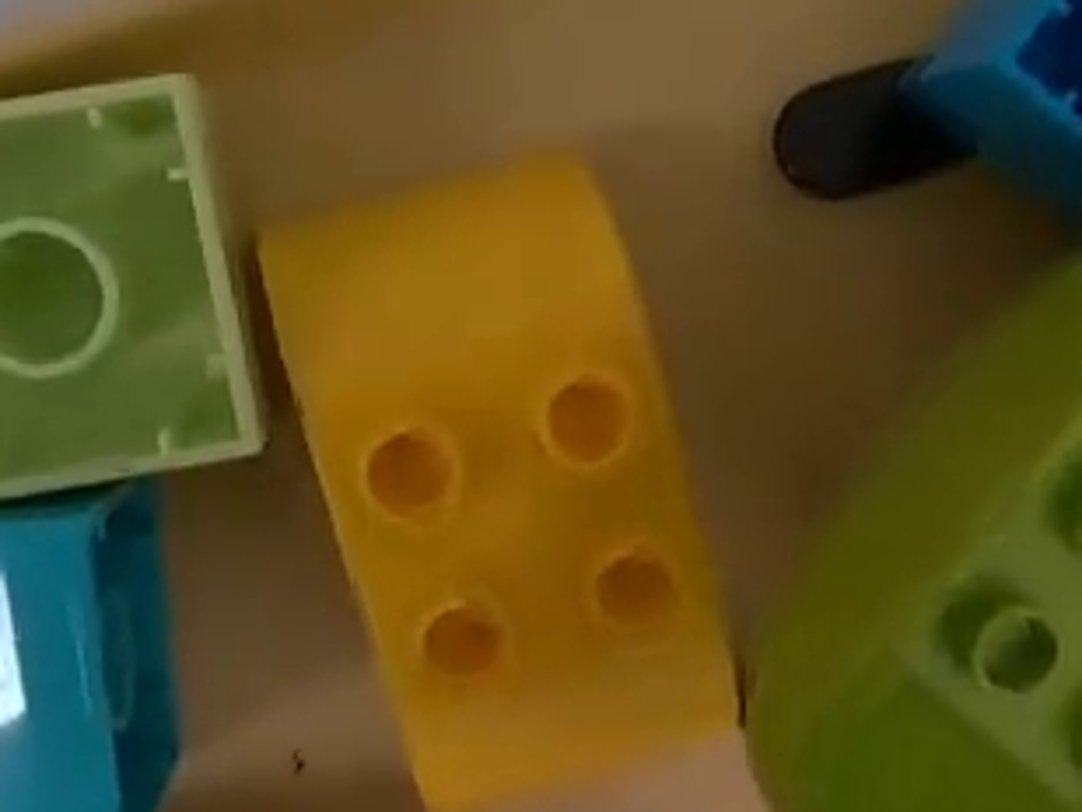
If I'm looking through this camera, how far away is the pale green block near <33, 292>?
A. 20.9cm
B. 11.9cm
B
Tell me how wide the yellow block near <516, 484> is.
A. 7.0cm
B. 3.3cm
B
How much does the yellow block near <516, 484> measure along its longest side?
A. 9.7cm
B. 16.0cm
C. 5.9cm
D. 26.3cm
C
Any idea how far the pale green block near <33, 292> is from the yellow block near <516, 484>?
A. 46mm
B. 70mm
A
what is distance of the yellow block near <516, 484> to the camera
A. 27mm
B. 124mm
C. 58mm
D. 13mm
B
